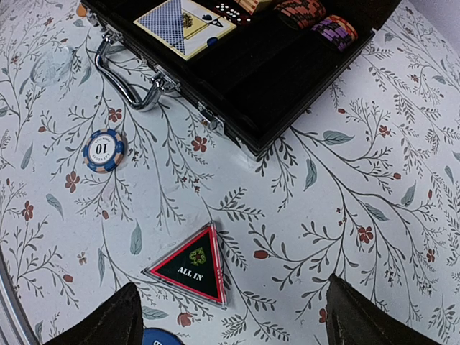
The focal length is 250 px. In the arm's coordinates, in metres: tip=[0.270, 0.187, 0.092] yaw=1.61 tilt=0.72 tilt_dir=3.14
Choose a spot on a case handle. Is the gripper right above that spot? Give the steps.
Case handle: at (120, 85)
Where the gripper would land: (230, 270)
Gap right in the picture ≈ -0.103 m
Gap up in the picture ≈ 0.166 m
Picture right, in the arm's axes = (cos(yaw), sin(yaw)) = (cos(1.61), sin(1.61)) = (-0.039, 0.999)
Picture up, in the arm's axes = (-sin(yaw), cos(yaw)) = (-0.999, -0.039)
Move = gap right × picture right + gap up × picture up = -0.103 × (-0.039, 0.999) + 0.166 × (-0.999, -0.039) = (-0.162, -0.109) m
New position = tip + move = (0.270, 0.187) + (-0.162, -0.109) = (0.108, 0.078) m
Length of the move = √((-0.162)² + (-0.109)²) = 0.195 m
Lined up (within 0.02 m)? 0.195 ≥ 0.02, so no
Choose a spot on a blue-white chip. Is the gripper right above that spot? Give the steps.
Blue-white chip: at (103, 150)
Where the gripper would land: (230, 270)
Gap right in the picture ≈ -0.107 m
Gap up in the picture ≈ 0.097 m
Picture right, in the arm's axes = (cos(yaw), sin(yaw)) = (cos(1.61), sin(1.61)) = (-0.039, 0.999)
Picture up, in the arm's axes = (-sin(yaw), cos(yaw)) = (-0.999, -0.039)
Move = gap right × picture right + gap up × picture up = -0.107 × (-0.039, 0.999) + 0.097 × (-0.999, -0.039) = (-0.093, -0.111) m
New position = tip + move = (0.270, 0.187) + (-0.093, -0.111) = (0.177, 0.076) m
Length of the move = √((-0.093)² + (-0.111)²) = 0.145 m
Lined up (within 0.02 m)? 0.145 ≥ 0.02, so no
